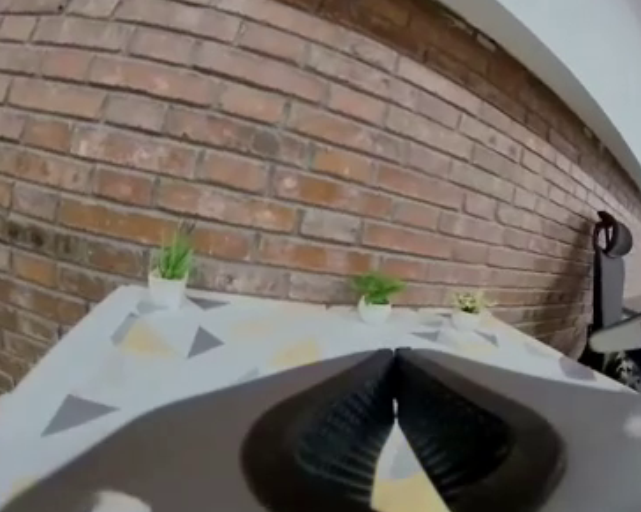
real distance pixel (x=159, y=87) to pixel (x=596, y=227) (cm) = 140
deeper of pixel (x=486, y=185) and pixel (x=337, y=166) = pixel (x=486, y=185)
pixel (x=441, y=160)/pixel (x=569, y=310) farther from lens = pixel (x=569, y=310)
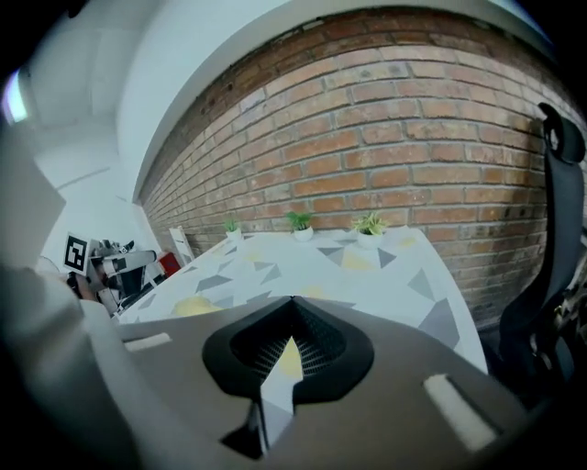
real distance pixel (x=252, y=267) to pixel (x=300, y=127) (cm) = 44
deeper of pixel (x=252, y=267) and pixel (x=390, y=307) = pixel (x=252, y=267)
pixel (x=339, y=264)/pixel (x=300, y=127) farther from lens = pixel (x=300, y=127)
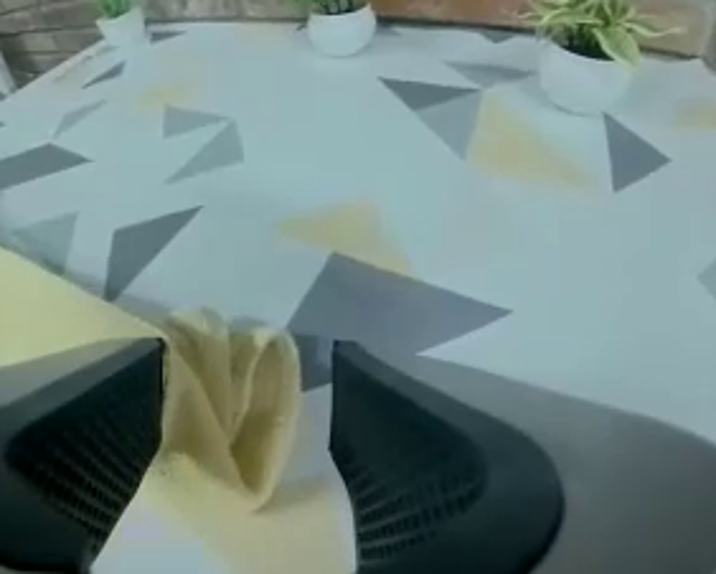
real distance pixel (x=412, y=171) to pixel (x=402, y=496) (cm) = 17
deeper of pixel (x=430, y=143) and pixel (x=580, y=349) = pixel (x=430, y=143)
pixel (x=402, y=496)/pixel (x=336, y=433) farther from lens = pixel (x=336, y=433)
